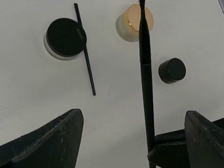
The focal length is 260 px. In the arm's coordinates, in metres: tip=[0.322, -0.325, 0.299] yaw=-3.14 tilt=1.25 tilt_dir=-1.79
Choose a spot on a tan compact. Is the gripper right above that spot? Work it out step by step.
Tan compact: at (134, 22)
Going straight down, the gripper lands at: (33, 144)
Error right in the picture ≈ 0.126 m
Error up in the picture ≈ 0.208 m
Picture right, in the arm's axes = (cos(yaw), sin(yaw)) = (cos(-3.14), sin(-3.14)) = (-1.000, -0.002)
Picture up, in the arm's axes = (-sin(yaw), cos(yaw)) = (0.002, -1.000)
Move = error right · picture right + error up · picture up = 0.126 · (-1.000, -0.002) + 0.208 · (0.002, -1.000) = (-0.126, -0.208) m
Goal = tip + move = (0.322, -0.325) + (-0.126, -0.208) = (0.196, -0.533) m
Length of the move = √((-0.126)² + (-0.208)²) = 0.243 m
Lined up (within 0.02 m)? 0.243 ≥ 0.02, so no
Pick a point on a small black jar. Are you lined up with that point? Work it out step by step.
Small black jar: at (172, 70)
Going straight down, the gripper lands at: (33, 144)
Error right in the picture ≈ 0.220 m
Error up in the picture ≈ 0.147 m
Picture right, in the arm's axes = (cos(yaw), sin(yaw)) = (cos(-3.14), sin(-3.14)) = (-1.000, -0.002)
Picture up, in the arm's axes = (-sin(yaw), cos(yaw)) = (0.002, -1.000)
Move = error right · picture right + error up · picture up = 0.220 · (-1.000, -0.002) + 0.147 · (0.002, -1.000) = (-0.220, -0.147) m
Goal = tip + move = (0.322, -0.325) + (-0.220, -0.147) = (0.102, -0.472) m
Length of the move = √((-0.220)² + (-0.147)²) = 0.265 m
Lined up (within 0.02 m)? 0.265 ≥ 0.02, so no
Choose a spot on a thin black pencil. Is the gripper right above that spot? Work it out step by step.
Thin black pencil: at (85, 49)
Going straight down, the gripper lands at: (33, 144)
Error right in the picture ≈ 0.061 m
Error up in the picture ≈ 0.159 m
Picture right, in the arm's axes = (cos(yaw), sin(yaw)) = (cos(-3.14), sin(-3.14)) = (-1.000, -0.002)
Picture up, in the arm's axes = (-sin(yaw), cos(yaw)) = (0.002, -1.000)
Move = error right · picture right + error up · picture up = 0.061 · (-1.000, -0.002) + 0.159 · (0.002, -1.000) = (-0.061, -0.159) m
Goal = tip + move = (0.322, -0.325) + (-0.061, -0.159) = (0.261, -0.484) m
Length of the move = √((-0.061)² + (-0.159)²) = 0.170 m
Lined up (within 0.02 m)? 0.170 ≥ 0.02, so no
